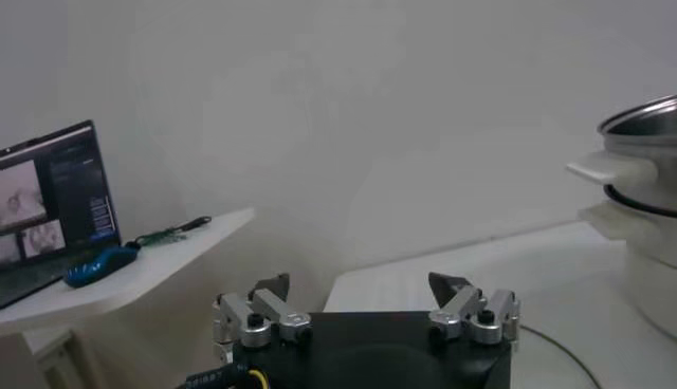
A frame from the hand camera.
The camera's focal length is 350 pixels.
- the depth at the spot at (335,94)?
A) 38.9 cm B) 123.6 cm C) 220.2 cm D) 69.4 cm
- D
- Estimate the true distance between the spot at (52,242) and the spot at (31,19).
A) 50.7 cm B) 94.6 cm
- A
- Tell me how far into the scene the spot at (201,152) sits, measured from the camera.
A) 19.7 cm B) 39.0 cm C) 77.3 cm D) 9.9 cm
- C
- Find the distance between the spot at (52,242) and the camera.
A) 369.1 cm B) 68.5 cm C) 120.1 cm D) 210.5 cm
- B
